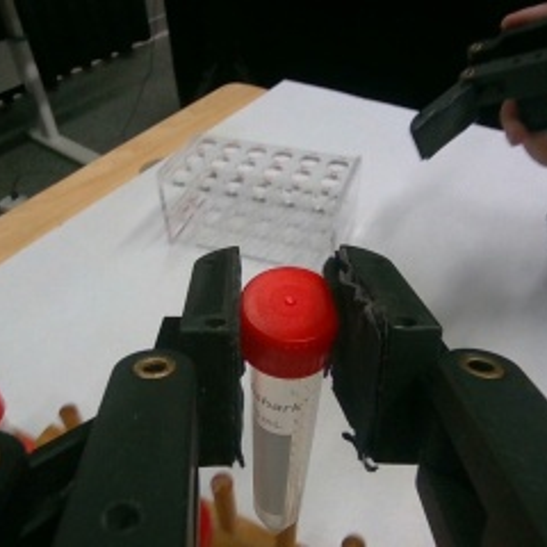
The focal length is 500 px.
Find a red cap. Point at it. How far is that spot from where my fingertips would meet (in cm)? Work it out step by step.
Where the fingertips would meet: pixel (283, 307), depth ≈ 11.4 cm
Red cap: pixel (290, 322), depth ≈ 8.8 cm
Forward = object depth − fingertip depth = 8.8 − 11.4 = -2.6 cm
Right of the fingertips ≈ -0.1 cm
Down from the fingertips ≈ 0.1 cm
Distance = √(forward² + right² + down²) = √((-2.6)² + (-0.1)² + 0.1²) = 2.6 cm
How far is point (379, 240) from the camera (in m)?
0.44
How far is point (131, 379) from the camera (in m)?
0.07
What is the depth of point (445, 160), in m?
0.53
